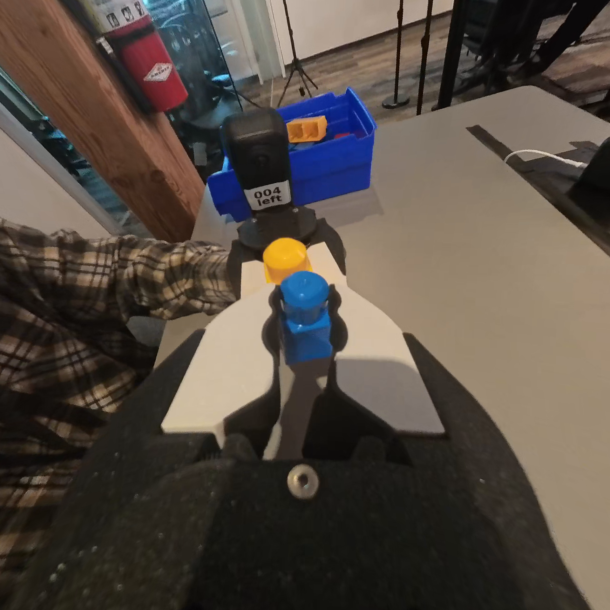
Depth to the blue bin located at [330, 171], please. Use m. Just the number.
0.435

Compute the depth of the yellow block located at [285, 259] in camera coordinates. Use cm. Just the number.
14.8

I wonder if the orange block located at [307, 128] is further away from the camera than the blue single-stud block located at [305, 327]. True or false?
True

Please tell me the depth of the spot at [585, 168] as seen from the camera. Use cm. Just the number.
35.5

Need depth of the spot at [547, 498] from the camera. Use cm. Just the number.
19.7

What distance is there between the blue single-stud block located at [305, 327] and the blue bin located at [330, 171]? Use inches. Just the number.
14.8

